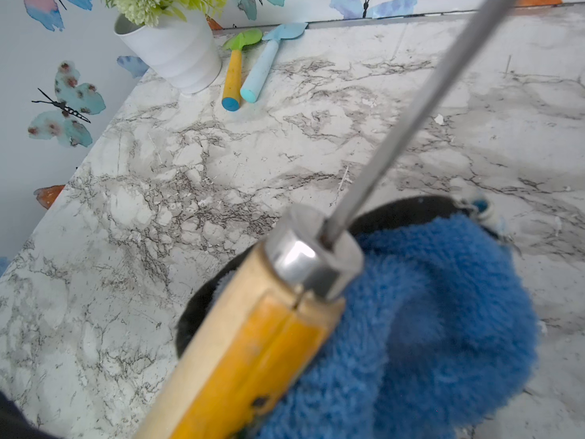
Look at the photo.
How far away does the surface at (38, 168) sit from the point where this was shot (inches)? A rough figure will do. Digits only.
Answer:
20
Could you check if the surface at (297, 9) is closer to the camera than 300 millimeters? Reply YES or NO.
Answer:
NO
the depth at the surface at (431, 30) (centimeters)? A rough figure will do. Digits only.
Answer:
33
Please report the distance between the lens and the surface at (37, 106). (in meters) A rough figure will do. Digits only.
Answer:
0.50
